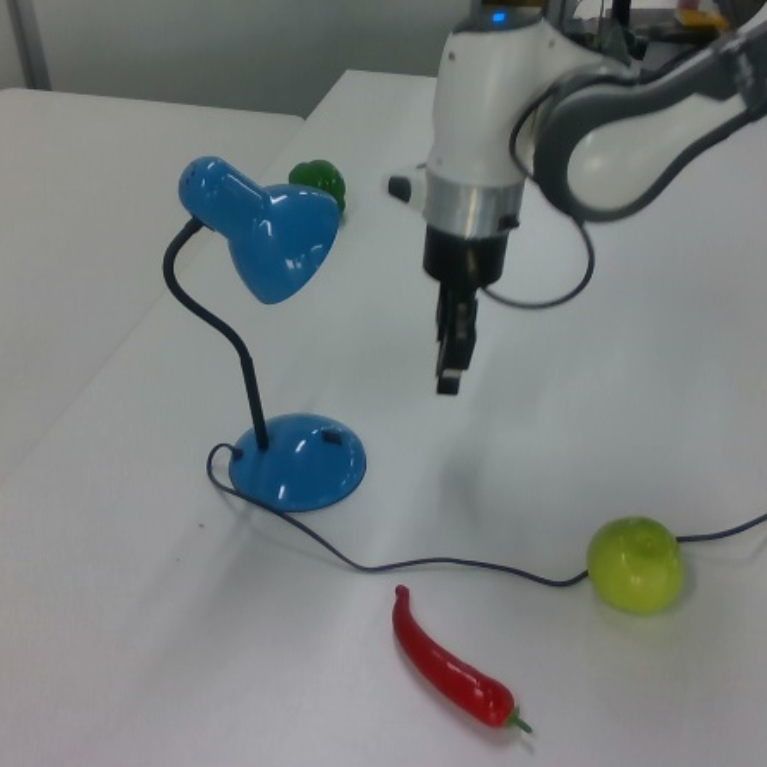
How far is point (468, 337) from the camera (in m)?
0.934
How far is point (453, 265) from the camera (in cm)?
92.8
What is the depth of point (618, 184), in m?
0.775
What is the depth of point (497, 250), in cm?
92.7
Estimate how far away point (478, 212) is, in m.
0.890
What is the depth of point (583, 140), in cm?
76.7
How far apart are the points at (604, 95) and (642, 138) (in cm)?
4.7
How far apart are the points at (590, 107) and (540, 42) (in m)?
0.096
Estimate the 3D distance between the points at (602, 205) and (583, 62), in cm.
13.6
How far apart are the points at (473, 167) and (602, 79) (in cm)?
12.4
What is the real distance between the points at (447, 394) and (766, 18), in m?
0.439
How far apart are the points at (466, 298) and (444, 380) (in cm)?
9.9
